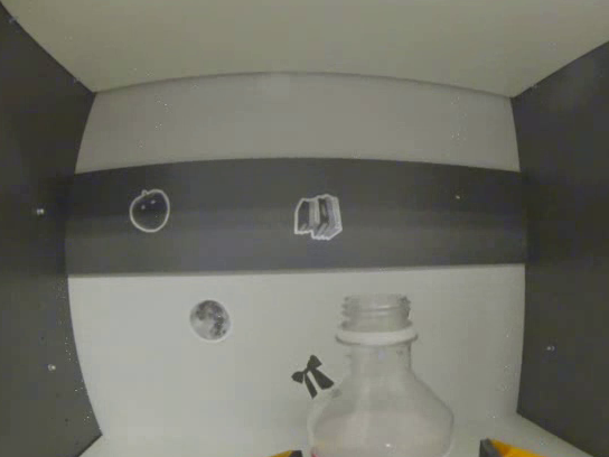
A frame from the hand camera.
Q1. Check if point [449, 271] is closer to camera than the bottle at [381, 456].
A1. no

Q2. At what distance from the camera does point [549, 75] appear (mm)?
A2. 295 mm

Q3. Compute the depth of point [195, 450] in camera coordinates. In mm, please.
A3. 307 mm

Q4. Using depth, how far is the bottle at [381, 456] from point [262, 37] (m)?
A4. 0.363 m

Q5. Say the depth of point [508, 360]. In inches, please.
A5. 13.2 in

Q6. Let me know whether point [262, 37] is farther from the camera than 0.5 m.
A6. no

